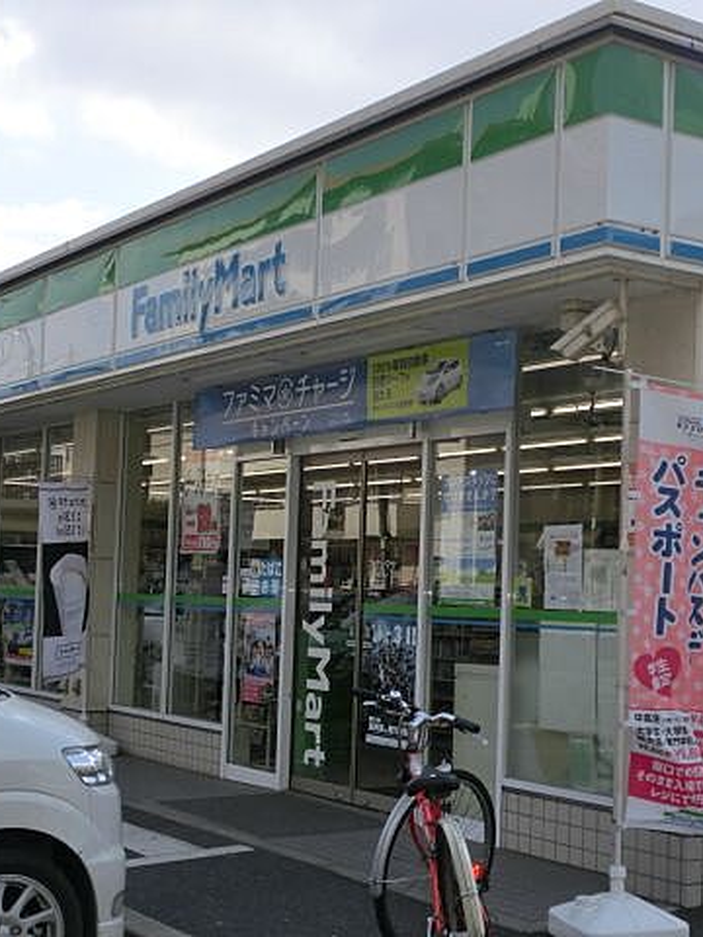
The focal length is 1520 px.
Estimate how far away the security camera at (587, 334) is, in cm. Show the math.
Edges: (559, 356), (620, 304)
Actual size ≈ 39.0 cm
Apparent size = √((620 - 559)² + (356 - 304)²) = 80 px
Depth = focal length · actual size / apparent size = 1520 · 39.0 / 80 = 741.0 cm
